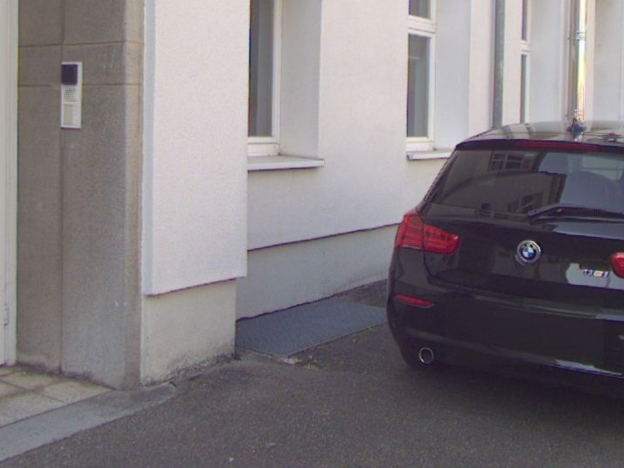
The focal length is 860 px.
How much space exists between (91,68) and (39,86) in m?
0.40

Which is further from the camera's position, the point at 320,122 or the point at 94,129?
the point at 320,122

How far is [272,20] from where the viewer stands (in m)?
6.69

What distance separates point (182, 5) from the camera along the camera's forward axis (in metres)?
4.43

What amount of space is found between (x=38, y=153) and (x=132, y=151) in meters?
0.60

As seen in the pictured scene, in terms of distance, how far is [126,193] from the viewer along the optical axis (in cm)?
434

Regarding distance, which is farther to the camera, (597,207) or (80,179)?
(80,179)

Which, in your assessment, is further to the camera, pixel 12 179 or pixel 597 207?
pixel 12 179

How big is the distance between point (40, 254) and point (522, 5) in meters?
8.39

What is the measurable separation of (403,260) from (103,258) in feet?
4.99

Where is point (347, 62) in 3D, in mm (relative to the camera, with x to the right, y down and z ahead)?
(283, -1339, 6970)

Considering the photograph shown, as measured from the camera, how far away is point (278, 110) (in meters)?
6.81

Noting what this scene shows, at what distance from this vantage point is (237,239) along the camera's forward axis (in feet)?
16.3

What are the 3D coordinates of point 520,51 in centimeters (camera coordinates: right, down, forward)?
(269, -230, 1135)

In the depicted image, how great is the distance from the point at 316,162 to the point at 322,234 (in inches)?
22.5

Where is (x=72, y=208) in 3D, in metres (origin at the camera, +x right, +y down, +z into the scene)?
(-1.27, -0.12, 4.47)

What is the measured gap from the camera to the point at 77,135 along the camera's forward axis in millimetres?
4324

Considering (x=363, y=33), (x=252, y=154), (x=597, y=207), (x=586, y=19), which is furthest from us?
(x=586, y=19)

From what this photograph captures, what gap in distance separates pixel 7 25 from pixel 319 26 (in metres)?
2.72

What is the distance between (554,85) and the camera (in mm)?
11235

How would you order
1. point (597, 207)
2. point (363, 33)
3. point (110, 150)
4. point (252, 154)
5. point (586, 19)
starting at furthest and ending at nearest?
point (586, 19), point (363, 33), point (252, 154), point (110, 150), point (597, 207)

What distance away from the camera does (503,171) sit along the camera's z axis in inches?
189

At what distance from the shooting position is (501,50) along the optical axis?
31.9ft
